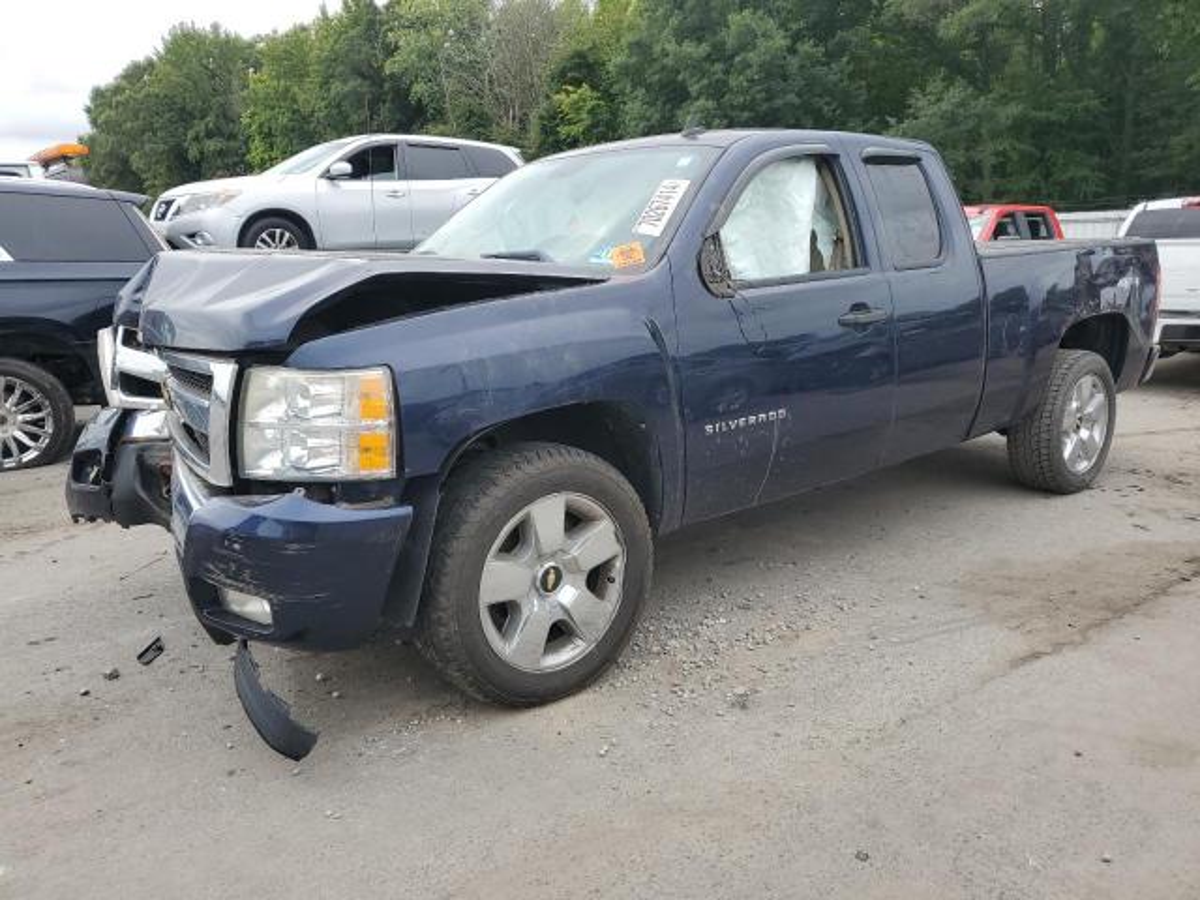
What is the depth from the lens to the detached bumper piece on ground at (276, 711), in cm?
282.0
